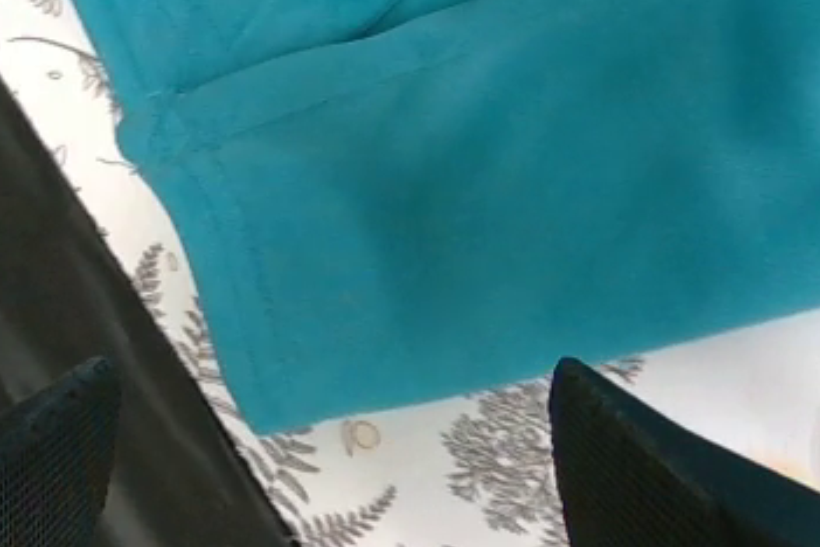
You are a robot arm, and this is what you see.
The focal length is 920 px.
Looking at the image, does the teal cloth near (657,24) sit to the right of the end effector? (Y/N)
Y

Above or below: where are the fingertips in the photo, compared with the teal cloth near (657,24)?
In the photo, the fingertips are below the teal cloth near (657,24).

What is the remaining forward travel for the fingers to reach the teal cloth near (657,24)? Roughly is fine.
About 6 cm, forward only.

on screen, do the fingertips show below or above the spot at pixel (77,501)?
In the picture, the fingertips are above the spot at pixel (77,501).

